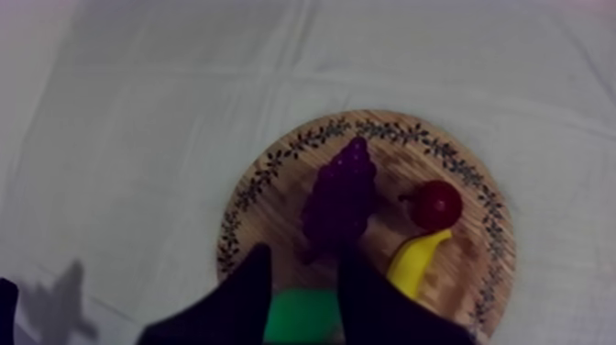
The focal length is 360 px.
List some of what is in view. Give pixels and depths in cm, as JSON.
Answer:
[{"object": "grapes", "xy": [341, 197], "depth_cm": 31.5}, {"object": "pear", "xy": [302, 316], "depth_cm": 28.4}]

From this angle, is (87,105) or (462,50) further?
(87,105)

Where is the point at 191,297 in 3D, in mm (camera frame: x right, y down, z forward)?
(-142, 139, 364)

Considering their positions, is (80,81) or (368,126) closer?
(368,126)

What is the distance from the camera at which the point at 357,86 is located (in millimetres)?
388

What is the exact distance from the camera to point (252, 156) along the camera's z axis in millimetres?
390

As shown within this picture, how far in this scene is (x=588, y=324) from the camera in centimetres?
28.1

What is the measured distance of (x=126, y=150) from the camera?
428 millimetres

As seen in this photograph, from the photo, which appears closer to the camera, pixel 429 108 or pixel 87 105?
pixel 429 108

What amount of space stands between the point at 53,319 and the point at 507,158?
0.64 meters

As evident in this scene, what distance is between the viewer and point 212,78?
42.7 centimetres

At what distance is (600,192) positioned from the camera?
31.1 cm

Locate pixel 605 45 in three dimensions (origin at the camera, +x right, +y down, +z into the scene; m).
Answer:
(0.391, -0.174, 0.344)

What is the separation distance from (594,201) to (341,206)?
0.29m

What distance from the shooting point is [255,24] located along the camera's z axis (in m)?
0.44

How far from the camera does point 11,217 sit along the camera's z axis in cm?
45.1

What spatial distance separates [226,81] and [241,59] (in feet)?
0.11

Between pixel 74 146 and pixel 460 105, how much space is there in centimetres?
53.4
